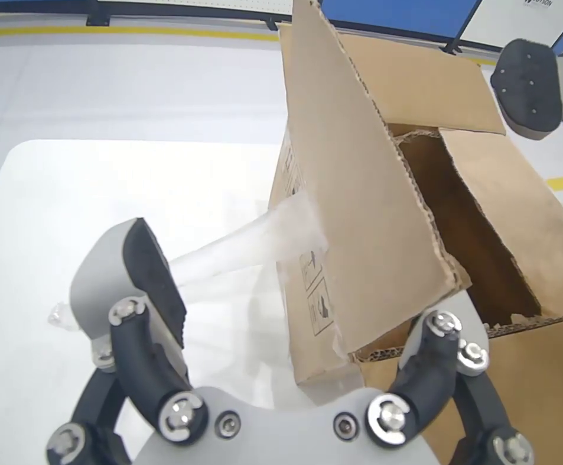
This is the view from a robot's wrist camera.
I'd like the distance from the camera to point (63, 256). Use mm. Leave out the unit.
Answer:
335
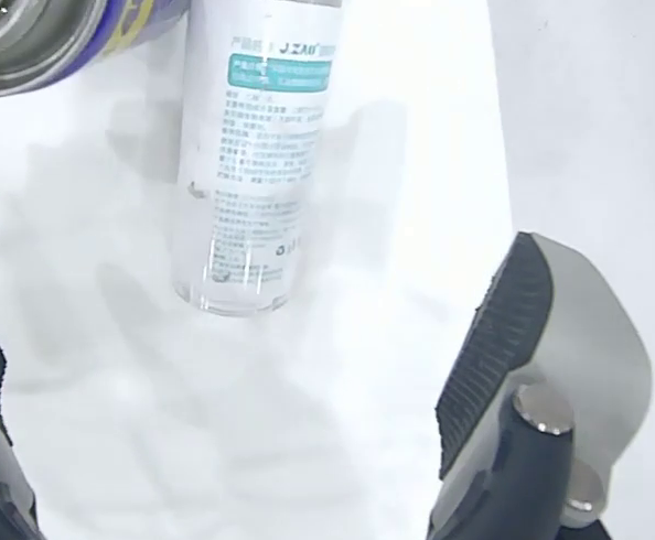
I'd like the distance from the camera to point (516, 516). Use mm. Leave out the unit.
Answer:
70
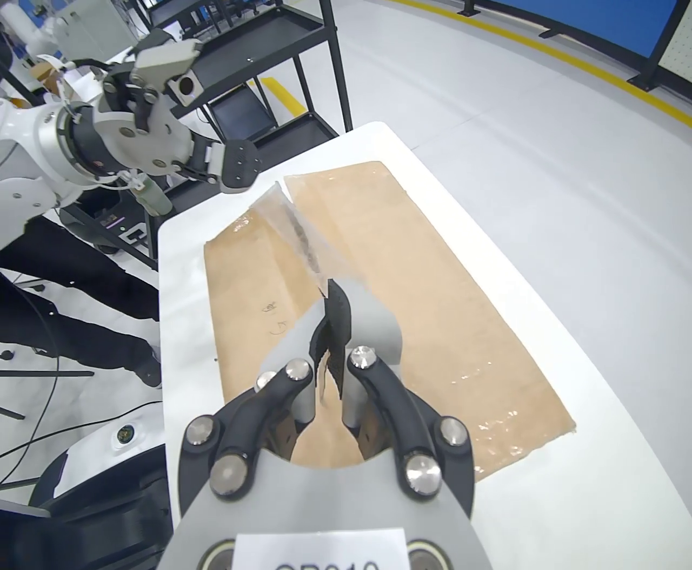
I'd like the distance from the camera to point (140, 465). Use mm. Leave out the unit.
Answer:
560
